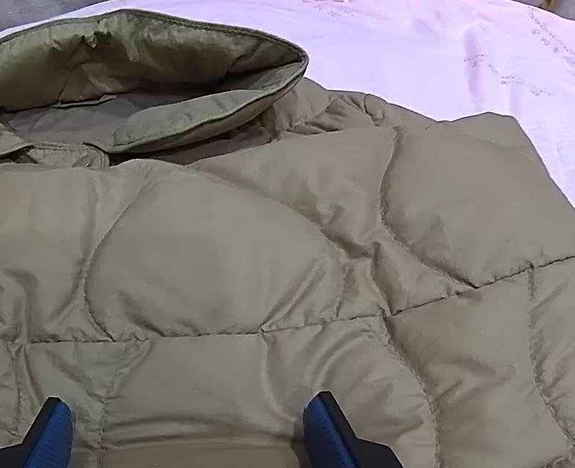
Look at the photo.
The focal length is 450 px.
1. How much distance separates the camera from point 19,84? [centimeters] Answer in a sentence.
The depth is 24.2 centimetres.
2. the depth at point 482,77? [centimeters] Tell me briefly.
Estimated at 37.0 centimetres.
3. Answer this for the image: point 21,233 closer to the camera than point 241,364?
No.
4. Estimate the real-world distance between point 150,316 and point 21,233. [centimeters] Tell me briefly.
Just about 6.3 centimetres.
